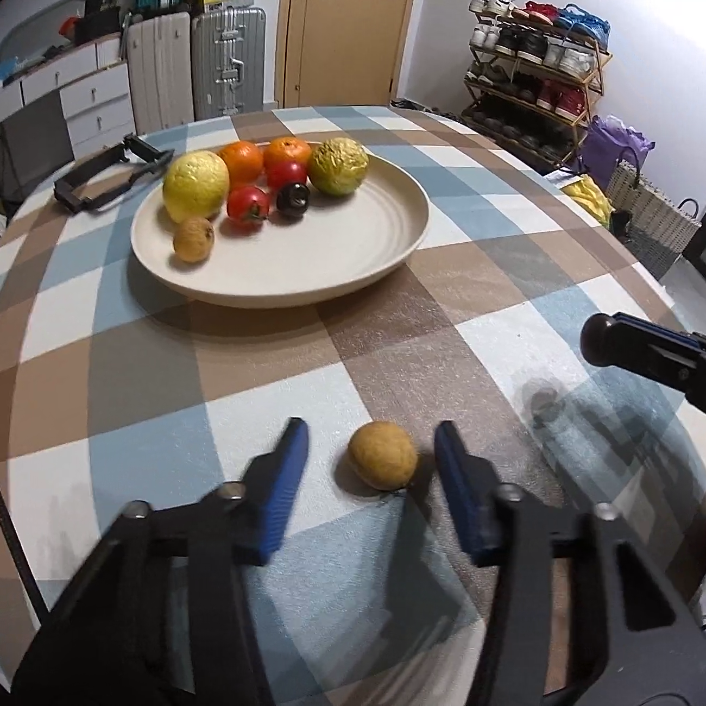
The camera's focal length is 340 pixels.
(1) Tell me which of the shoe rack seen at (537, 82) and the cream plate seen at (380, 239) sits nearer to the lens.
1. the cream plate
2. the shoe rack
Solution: 1
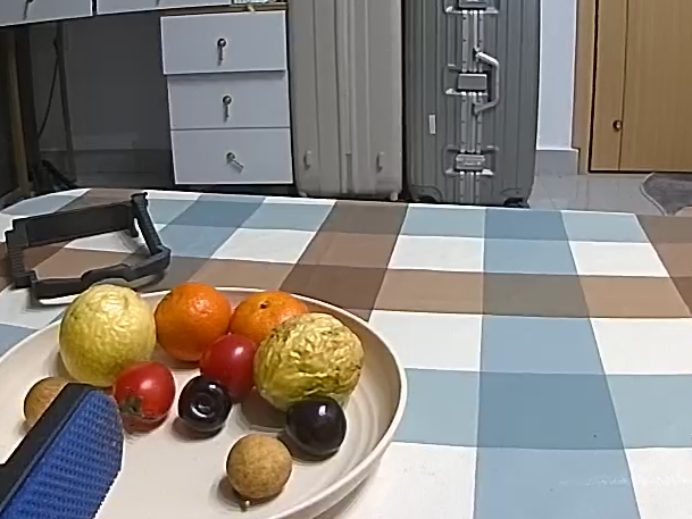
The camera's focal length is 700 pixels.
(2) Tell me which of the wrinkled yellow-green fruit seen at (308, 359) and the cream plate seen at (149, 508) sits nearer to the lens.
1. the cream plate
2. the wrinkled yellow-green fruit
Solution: 1
